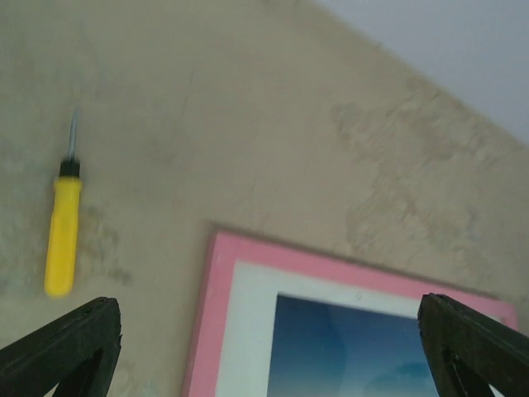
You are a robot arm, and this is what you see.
the yellow-handled screwdriver @ (63, 227) L-R distance from jaws: Left: 145 mm.
remaining stroke from fingertips to the yellow-handled screwdriver @ (63, 227): 122 mm.
